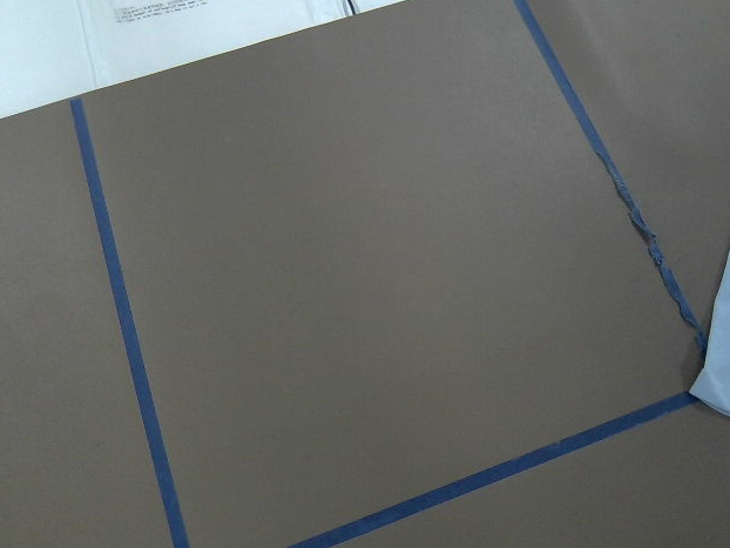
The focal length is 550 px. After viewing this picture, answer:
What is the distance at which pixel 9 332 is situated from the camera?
40.9 centimetres

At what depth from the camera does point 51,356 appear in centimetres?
40.5

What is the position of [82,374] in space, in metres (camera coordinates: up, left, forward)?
(-0.074, 0.207, 0.401)

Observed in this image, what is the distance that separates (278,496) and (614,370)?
25.9cm

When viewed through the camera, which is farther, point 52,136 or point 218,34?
point 218,34

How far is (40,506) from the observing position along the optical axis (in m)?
0.375

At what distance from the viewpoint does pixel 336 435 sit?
38.9 cm

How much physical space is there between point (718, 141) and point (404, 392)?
339mm

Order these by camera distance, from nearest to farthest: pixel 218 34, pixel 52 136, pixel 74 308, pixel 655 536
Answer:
pixel 655 536 < pixel 74 308 < pixel 52 136 < pixel 218 34

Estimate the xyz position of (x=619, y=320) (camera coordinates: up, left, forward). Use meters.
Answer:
(-0.036, -0.193, 0.412)

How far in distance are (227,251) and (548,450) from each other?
0.922 feet

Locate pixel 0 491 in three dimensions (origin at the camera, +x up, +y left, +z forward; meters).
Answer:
(-0.151, 0.253, 0.378)

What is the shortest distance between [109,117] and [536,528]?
461mm

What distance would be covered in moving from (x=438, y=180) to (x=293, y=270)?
138 mm

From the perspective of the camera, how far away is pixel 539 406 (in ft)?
1.295

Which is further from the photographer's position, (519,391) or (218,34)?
(218,34)

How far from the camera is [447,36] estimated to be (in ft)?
1.592

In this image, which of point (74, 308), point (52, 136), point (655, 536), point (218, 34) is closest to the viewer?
point (655, 536)

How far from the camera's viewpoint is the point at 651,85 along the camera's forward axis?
1.547 feet

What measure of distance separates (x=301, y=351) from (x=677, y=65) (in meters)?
0.409

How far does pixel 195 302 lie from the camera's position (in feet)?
1.368

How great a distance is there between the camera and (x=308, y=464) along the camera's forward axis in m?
0.384

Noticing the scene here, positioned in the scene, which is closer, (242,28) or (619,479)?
(619,479)
